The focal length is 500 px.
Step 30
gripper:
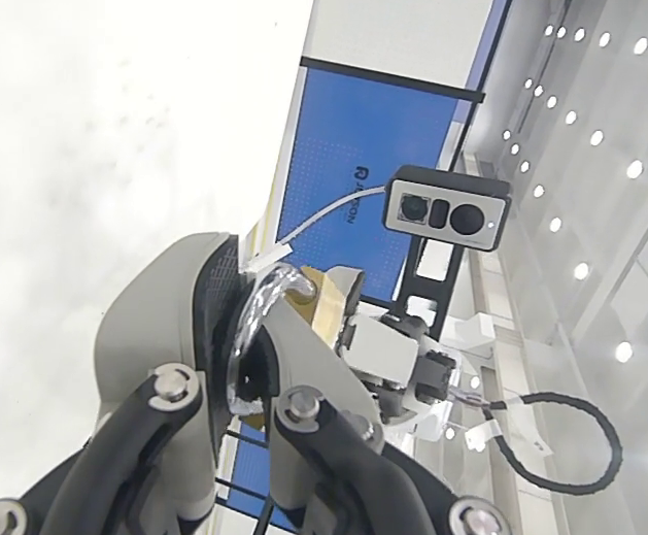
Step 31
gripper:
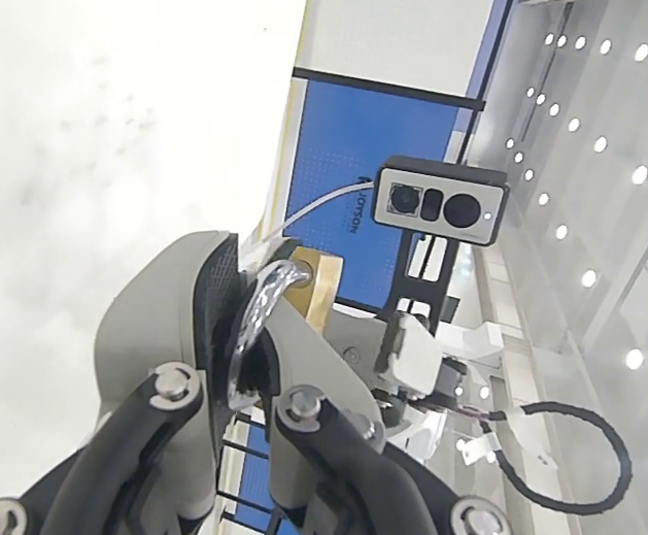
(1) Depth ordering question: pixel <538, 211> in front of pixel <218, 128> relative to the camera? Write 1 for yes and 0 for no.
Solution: 0
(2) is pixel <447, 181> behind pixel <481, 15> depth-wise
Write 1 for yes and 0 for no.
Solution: 0
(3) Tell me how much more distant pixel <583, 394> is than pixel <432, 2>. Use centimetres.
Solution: 320.1 centimetres
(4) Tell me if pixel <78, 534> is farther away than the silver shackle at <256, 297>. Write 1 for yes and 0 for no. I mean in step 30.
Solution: 0
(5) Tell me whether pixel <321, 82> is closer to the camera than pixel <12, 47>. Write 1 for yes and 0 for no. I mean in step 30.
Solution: 0
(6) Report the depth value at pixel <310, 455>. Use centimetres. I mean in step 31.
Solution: 8.5 centimetres
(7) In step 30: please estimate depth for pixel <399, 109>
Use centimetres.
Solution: 305.1 centimetres
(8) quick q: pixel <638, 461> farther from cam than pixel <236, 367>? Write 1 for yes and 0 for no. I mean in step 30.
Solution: 1
